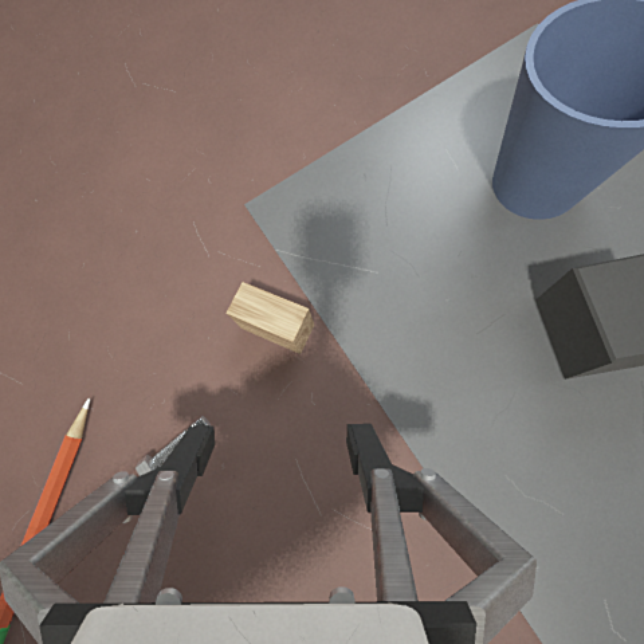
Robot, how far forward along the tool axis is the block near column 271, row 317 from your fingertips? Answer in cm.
about 4.2 cm
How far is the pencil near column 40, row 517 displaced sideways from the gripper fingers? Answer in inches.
left 5.0 in
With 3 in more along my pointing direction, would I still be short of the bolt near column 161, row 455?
nope
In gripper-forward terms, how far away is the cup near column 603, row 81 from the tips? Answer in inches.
about 2.3 in
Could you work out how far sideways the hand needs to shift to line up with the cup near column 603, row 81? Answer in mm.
right 154 mm
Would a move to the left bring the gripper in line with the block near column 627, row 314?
nope
